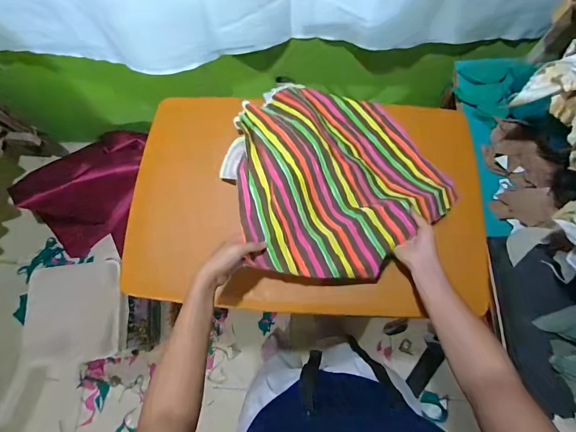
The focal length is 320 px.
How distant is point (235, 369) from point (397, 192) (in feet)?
3.345

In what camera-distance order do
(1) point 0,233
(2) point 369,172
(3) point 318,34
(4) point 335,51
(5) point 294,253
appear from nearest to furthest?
(5) point 294,253, (2) point 369,172, (3) point 318,34, (4) point 335,51, (1) point 0,233

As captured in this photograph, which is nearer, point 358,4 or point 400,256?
point 400,256

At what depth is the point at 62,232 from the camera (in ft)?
4.638

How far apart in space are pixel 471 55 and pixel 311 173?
2.663 ft

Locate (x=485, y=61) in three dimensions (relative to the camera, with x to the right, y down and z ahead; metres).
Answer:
(0.542, -0.424, 0.872)

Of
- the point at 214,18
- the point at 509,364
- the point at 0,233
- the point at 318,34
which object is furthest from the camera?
the point at 0,233

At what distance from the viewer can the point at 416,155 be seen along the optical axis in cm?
71.1

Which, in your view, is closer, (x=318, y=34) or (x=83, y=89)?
(x=318, y=34)

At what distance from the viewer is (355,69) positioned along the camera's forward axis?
112.0 centimetres

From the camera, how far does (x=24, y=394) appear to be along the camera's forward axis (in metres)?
1.303

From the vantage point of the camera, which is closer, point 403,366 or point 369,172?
point 369,172

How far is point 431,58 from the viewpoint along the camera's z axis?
0.945m

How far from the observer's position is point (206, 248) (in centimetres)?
79.4

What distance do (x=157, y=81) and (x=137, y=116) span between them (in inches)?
8.33

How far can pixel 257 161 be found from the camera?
0.625 meters

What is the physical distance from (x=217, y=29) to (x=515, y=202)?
2.819 feet

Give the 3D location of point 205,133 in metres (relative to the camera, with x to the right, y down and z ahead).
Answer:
(-0.206, -0.205, 0.789)

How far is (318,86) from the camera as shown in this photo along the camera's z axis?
47.90 inches

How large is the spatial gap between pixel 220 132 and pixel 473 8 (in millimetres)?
766

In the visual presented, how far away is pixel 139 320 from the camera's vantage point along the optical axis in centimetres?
91.7

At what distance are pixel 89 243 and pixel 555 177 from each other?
5.563 feet

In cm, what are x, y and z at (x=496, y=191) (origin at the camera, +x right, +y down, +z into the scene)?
(52.1, -6.0, 79.4)
